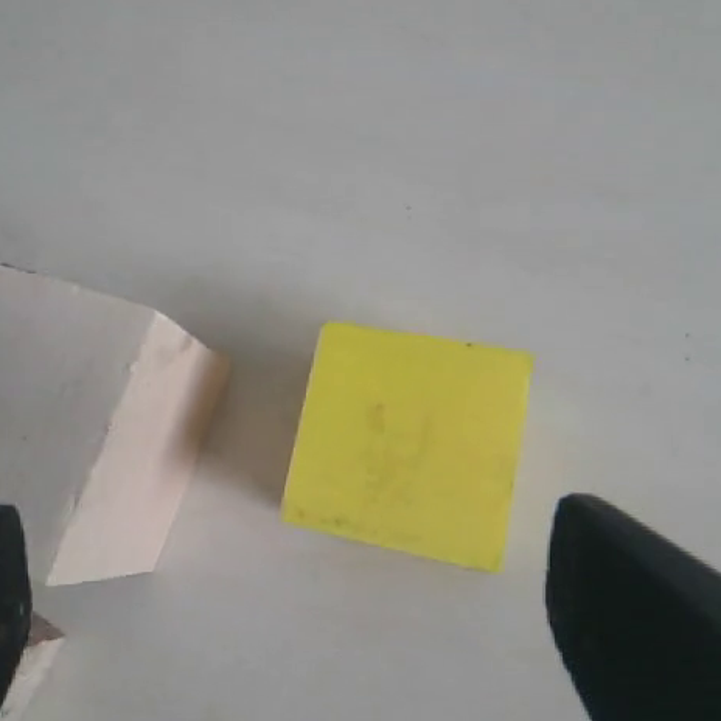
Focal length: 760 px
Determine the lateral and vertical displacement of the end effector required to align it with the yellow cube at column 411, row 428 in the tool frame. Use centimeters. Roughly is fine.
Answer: 4 cm to the right / 2 cm down
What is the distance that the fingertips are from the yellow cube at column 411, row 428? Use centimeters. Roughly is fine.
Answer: 10 cm
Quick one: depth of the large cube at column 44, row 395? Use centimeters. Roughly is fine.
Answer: 21 cm
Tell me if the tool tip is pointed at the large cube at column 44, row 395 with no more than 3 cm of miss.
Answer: Nope
